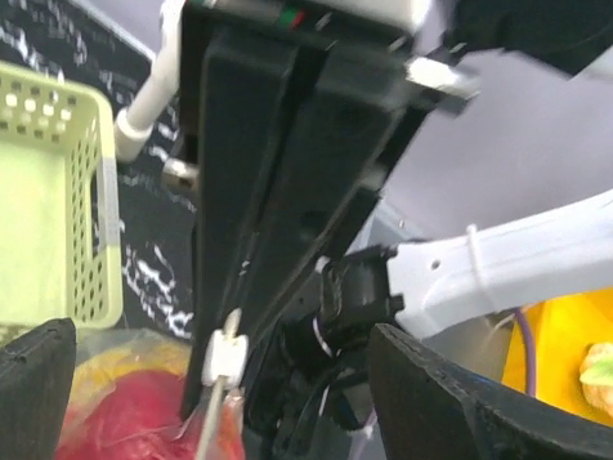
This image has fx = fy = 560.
* **which farther the surface at <271, 308> vs the surface at <484, 0>:** the surface at <484, 0>
* **nearer the camera, the surface at <380, 124> or the surface at <415, 423>:** the surface at <415, 423>
* **range to the surface at <383, 63>:** 0.145 m
* **the surface at <394, 333> depth:** 0.137 m
